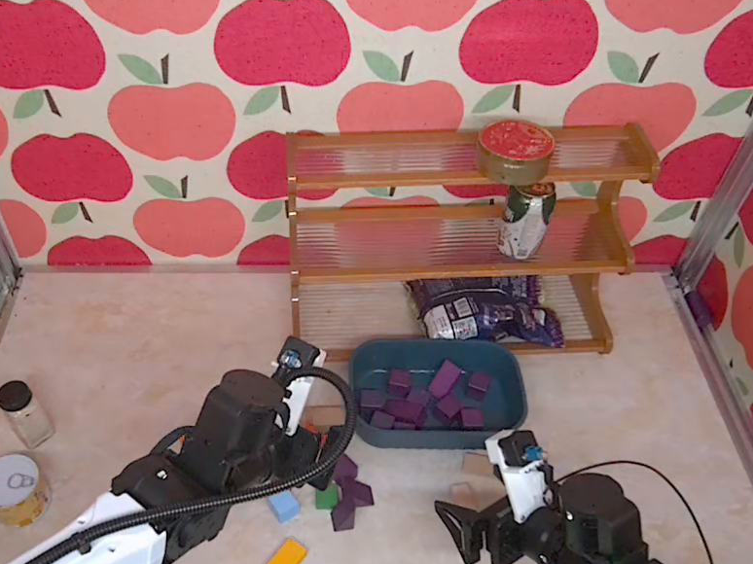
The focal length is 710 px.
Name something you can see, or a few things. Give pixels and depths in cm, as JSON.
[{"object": "purple snack bag", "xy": [448, 308], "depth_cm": 108.6}, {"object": "yellow long block", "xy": [285, 561], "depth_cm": 90.3}, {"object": "small green white bottle", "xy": [527, 212], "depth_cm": 96.0}, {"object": "wooden three-tier shelf", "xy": [396, 237], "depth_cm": 121.1}, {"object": "red lidded tin can", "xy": [519, 152], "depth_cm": 90.5}, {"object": "glass jar black lid", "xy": [17, 398], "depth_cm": 94.4}]
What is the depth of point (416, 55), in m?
0.989
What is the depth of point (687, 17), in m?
0.944
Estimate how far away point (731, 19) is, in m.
0.947
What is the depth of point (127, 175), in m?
1.130
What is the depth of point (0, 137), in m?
1.072
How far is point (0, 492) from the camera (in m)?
0.904
